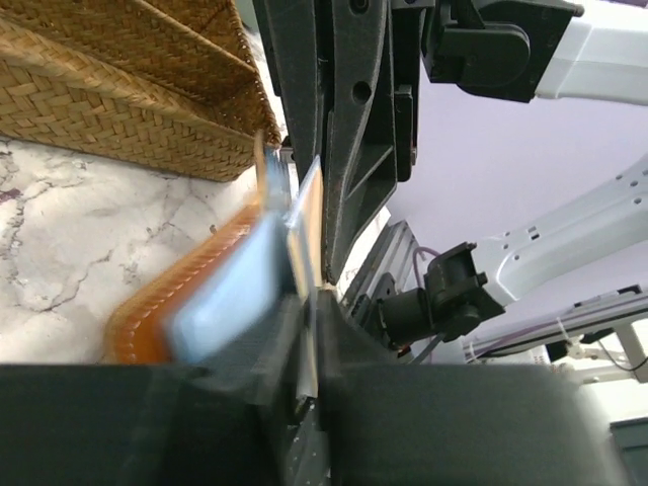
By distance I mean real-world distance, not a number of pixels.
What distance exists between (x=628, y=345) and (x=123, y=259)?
2.844 feet

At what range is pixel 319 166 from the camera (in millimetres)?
164

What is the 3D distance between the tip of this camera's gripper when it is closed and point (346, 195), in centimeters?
5.5

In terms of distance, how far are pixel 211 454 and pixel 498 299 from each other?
1.343 feet

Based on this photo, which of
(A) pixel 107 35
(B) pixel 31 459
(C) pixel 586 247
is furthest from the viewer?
(C) pixel 586 247

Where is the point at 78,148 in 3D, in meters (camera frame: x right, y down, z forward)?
(-0.145, -0.058, 0.229)

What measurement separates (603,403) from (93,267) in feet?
5.21

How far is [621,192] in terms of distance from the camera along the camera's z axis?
355 mm

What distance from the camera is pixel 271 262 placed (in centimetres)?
12.1

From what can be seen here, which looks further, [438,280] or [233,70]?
[438,280]

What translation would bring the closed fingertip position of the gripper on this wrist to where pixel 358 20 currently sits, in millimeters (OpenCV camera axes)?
(19, -109, 7)

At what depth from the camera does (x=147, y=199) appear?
10.70 inches

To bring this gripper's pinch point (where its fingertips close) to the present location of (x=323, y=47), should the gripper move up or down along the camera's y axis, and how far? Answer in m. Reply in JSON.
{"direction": "up", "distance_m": 0.104}

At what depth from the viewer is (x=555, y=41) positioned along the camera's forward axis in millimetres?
234

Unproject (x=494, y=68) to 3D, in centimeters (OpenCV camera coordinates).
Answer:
(10.0, -10.7, 23.5)

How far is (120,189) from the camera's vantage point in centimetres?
25.7

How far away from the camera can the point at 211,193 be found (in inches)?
13.07

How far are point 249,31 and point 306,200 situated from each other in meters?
0.48

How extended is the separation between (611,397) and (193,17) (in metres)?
1.56

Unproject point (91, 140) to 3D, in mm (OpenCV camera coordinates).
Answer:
(-135, -61, 224)

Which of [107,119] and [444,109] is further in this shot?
[444,109]

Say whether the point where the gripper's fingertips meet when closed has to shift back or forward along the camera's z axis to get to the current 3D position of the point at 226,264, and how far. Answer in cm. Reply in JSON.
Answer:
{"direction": "back", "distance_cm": 5.1}

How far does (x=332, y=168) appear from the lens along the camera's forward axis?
0.17 m

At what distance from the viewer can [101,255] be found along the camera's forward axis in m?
0.23

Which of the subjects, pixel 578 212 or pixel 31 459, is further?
pixel 578 212

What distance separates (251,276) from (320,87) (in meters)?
0.10

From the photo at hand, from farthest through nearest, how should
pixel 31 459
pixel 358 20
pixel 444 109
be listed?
pixel 444 109
pixel 358 20
pixel 31 459
